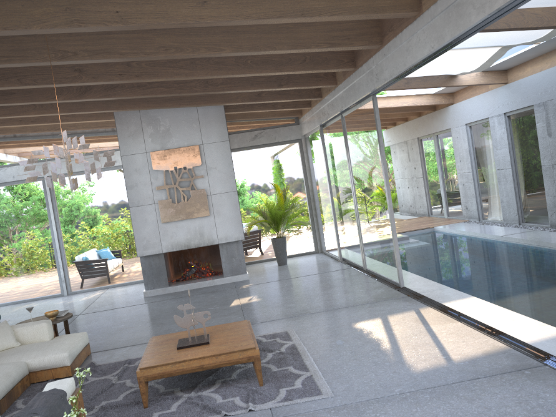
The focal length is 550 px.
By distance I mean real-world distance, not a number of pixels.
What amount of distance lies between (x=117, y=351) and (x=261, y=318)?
6.05 ft

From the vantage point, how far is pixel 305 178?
12825 millimetres

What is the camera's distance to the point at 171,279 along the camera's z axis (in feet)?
37.2

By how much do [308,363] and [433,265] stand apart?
16.3 ft

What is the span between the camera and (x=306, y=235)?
42.3 ft

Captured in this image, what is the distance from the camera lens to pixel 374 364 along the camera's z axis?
193 inches

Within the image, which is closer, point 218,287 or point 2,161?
point 218,287

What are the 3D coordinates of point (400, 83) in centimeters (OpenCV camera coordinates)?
(258, -263, 1171)

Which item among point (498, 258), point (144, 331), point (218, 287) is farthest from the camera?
point (218, 287)

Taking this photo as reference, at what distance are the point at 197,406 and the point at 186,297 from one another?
5.27 m

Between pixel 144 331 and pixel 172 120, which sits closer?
pixel 144 331

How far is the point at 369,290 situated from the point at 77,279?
7.23 metres

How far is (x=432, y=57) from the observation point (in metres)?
5.63

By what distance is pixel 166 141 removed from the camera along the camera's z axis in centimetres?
1035

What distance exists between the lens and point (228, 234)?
415 inches

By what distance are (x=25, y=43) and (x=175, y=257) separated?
23.1 ft

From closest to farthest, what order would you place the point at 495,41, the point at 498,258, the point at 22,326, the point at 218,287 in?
the point at 22,326 < the point at 495,41 < the point at 498,258 < the point at 218,287

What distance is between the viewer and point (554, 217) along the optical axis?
1097cm

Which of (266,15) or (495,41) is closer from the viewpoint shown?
(266,15)

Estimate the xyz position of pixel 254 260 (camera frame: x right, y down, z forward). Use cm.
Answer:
(-55, 120, 1276)

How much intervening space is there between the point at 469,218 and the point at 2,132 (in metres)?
11.4

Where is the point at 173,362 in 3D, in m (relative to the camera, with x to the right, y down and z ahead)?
(-0.89, 1.30, 4.66)

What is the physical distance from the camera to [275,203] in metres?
12.8
